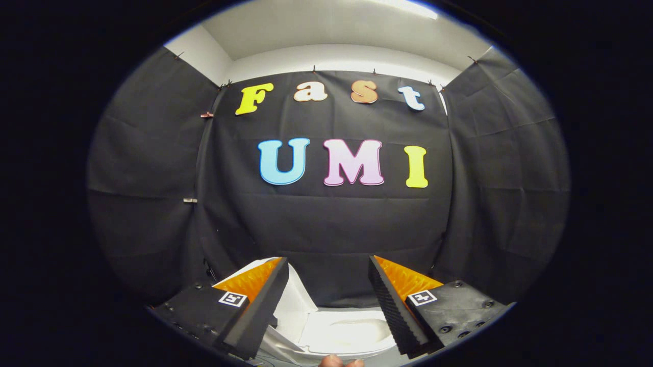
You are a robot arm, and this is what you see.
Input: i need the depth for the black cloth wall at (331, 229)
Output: 945 millimeters
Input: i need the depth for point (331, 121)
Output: 1005 millimeters
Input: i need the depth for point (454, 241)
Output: 888 millimeters
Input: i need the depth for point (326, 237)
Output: 943 millimeters
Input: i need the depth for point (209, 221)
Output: 941 millimeters
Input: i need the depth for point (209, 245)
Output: 914 millimeters
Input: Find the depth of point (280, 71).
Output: 1081 millimeters
